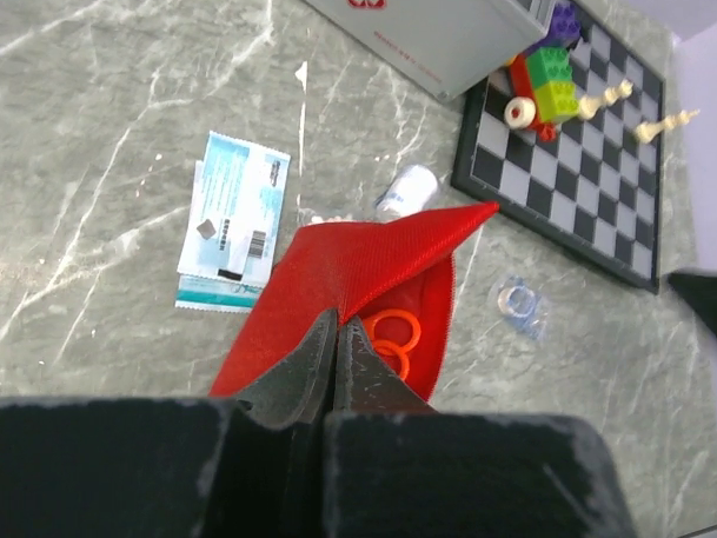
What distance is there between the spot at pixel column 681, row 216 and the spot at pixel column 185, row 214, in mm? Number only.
656
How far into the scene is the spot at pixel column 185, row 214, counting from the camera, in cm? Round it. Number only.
31
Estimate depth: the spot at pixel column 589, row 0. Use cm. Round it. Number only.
60
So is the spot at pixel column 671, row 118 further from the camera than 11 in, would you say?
Yes.
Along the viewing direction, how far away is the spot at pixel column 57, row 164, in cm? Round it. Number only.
28
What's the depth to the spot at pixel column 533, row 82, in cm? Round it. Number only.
43
